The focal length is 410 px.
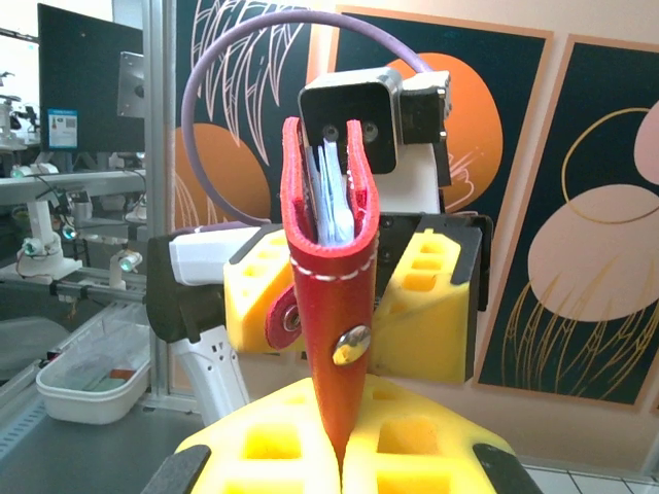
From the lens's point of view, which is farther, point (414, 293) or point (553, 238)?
point (553, 238)

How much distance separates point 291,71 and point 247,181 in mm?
192

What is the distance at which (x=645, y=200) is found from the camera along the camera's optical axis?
667 millimetres

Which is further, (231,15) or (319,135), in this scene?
(231,15)

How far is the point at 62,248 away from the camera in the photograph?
1.28m

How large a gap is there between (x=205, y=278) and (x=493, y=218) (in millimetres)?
497

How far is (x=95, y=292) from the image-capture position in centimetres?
115.2

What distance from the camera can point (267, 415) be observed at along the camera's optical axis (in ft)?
0.24

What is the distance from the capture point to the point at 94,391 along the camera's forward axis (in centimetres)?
71.5

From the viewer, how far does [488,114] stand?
638mm

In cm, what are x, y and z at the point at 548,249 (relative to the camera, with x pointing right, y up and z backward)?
(38.2, 0.3, -70.5)

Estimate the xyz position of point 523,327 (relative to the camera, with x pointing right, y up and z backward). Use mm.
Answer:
(363, -143, -755)

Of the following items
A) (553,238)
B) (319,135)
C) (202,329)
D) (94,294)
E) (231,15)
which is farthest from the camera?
(94,294)

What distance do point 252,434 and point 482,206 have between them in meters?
0.68

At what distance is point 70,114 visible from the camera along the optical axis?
0.70 meters

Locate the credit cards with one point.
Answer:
(332, 201)

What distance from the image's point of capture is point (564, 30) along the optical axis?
1.949ft

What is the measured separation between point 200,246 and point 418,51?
17.65 inches
